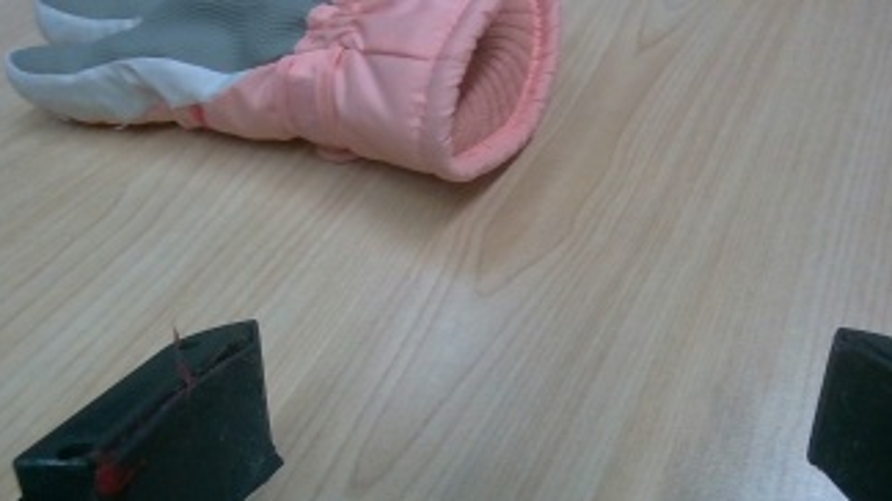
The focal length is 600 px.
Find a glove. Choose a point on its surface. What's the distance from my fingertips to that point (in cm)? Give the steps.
Where the fingertips would meet: pixel (535, 370), depth: about 11.4 cm
Glove: pixel (406, 81), depth: about 15.8 cm
Forward = object depth - fingertip depth = 15.8 - 11.4 = 4.4 cm
Right of the fingertips: about -3.0 cm
Down from the fingertips: about -7.3 cm
Straight-line distance = sqrt(forward^2 + right^2 + down^2) = sqrt(4.4^2 + (-3.0)^2 + (-7.3)^2) = 9.0 cm
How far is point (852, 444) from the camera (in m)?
0.084
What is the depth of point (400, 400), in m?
0.143
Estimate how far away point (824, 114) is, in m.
0.193
